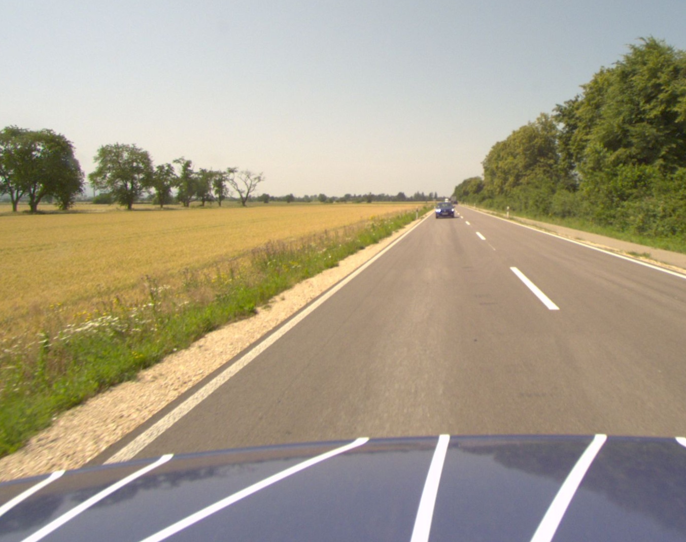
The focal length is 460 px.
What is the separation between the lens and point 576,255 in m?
12.8

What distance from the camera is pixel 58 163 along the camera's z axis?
88638 mm

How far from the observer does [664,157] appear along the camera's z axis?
24.2 metres

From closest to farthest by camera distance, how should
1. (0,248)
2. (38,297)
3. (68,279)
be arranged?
1. (38,297)
2. (68,279)
3. (0,248)

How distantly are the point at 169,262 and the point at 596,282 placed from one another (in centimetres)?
1537

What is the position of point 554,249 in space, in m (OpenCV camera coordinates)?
(7.11, -0.65, 14.38)

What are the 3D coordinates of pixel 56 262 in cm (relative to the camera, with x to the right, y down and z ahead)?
(-1038, -56, 2049)

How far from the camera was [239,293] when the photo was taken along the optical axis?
8699mm

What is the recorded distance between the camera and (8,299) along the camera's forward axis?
542 inches

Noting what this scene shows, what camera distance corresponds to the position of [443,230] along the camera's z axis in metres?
24.4

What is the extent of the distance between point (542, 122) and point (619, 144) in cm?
3497

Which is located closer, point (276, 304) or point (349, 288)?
point (276, 304)

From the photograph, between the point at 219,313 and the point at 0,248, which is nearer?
the point at 219,313

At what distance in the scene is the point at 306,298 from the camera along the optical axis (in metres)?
9.19

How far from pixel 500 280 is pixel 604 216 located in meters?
21.4

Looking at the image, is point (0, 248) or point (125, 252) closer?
point (125, 252)

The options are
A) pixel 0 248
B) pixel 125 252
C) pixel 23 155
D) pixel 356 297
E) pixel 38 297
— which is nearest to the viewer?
pixel 356 297

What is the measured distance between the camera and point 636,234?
2006cm

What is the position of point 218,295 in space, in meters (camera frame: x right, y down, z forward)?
(-2.25, 0.41, 9.97)

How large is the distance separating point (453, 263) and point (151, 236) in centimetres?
2529

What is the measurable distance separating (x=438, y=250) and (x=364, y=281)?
5.79m

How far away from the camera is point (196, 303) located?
9.38m

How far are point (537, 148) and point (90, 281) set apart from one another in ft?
188
